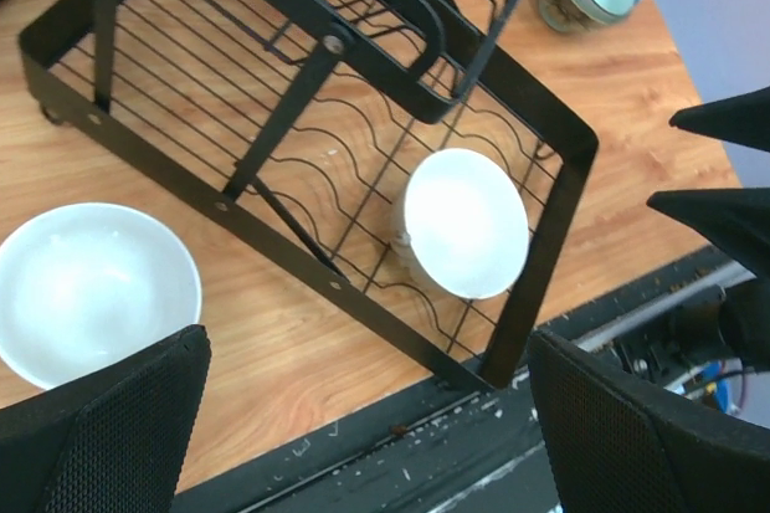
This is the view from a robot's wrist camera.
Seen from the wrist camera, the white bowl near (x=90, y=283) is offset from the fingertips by 185 millimetres to the left.
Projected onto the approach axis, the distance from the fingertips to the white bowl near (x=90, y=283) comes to 133 millimetres.
